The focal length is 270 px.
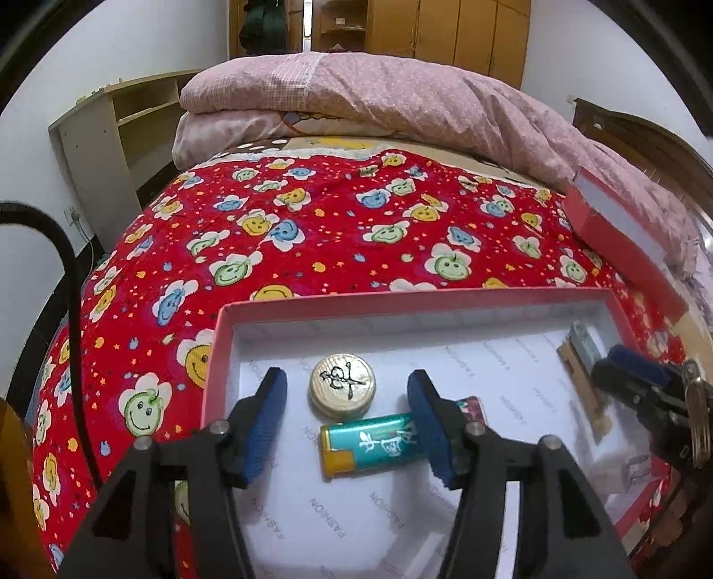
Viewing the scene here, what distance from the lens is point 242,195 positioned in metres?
0.267

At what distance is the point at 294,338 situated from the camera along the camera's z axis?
0.438ft

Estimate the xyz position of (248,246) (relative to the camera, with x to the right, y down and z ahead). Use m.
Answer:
(-0.076, -0.046, 0.201)

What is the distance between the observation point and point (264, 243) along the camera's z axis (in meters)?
0.200

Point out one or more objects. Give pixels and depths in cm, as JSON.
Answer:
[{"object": "shallow red box", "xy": [213, 356], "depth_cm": 10.2}, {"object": "teal lighter", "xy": [370, 449], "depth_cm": 10.3}, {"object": "red patterned bedspread", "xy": [312, 232], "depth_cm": 21.8}, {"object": "pink quilt", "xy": [400, 103], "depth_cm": 43.1}]

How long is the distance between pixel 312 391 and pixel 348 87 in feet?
1.848

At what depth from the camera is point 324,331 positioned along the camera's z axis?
13.4cm

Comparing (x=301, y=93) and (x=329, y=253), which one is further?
(x=301, y=93)

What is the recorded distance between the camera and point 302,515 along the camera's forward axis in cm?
9.2

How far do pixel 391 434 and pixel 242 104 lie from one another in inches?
24.40

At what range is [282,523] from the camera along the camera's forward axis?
0.089m

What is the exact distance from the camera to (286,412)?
0.391 ft

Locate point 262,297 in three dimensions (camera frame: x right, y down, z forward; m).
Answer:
(-0.052, -0.005, 0.166)

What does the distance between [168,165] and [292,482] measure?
2.064 metres

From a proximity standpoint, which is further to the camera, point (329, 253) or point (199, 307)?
point (329, 253)

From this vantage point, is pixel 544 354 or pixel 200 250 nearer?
pixel 544 354

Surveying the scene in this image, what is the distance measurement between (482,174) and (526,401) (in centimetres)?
37.9

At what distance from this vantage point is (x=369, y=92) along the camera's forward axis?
16.92 inches
